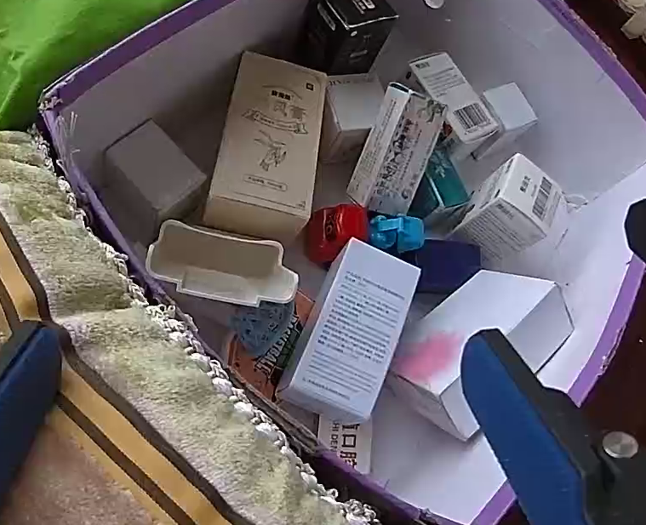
[request] What distance is the striped beige-and-brown fringed blanket at pixel (115,514) from the camera at in m? A rough figure will do.
[reply] 0.09
[request] Where along the depth axis is the surface at (199,124), counting from the camera in m? A rough figure will do.
[reply] 0.29
[request] For the surface at (14,3) and the surface at (591,11), whose distance to the camera is larger?
[reply] surface at (591,11)
[request] camera to the surface at (290,177) distance pls
(Unit: m) A rough figure will do.
[reply] 0.26
[request] Camera-to-surface at (90,431) range in m? A rough figure will do.
[reply] 0.10
[request] Can you tell if the surface at (129,499) is closer to the camera than the surface at (0,184)? Reply YES or NO.
[reply] YES
[request] Quick check: how far is the striped beige-and-brown fringed blanket at pixel (115,514) from the surface at (14,3) in m? A rough figure will do.
[reply] 0.21
[request] What distance is there between the surface at (199,124) and the surface at (129,499) in m? A rough figure will do.
[reply] 0.23
